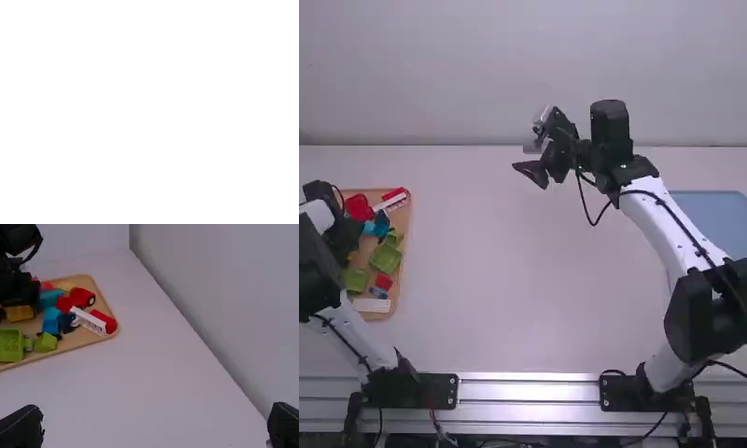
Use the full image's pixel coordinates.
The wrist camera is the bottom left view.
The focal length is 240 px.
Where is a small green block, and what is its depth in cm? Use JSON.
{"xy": [46, 342], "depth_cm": 48.7}
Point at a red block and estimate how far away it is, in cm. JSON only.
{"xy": [105, 319], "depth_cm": 53.7}
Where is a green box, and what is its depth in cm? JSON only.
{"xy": [4, 344], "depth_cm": 47.1}
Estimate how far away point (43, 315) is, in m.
0.58
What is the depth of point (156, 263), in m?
0.75
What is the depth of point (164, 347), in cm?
54.3
